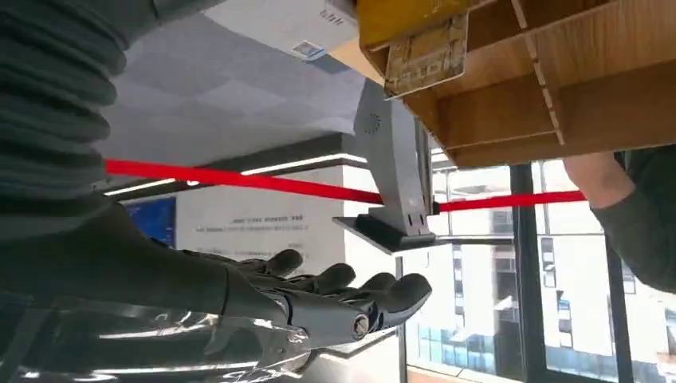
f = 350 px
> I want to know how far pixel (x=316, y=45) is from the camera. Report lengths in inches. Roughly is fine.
12 in
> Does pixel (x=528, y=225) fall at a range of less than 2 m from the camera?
no
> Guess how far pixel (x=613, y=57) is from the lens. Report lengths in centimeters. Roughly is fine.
27 cm
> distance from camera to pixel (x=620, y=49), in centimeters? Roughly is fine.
26 cm
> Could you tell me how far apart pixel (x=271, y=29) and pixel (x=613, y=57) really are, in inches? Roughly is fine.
11 in
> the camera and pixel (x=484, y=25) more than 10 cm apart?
yes
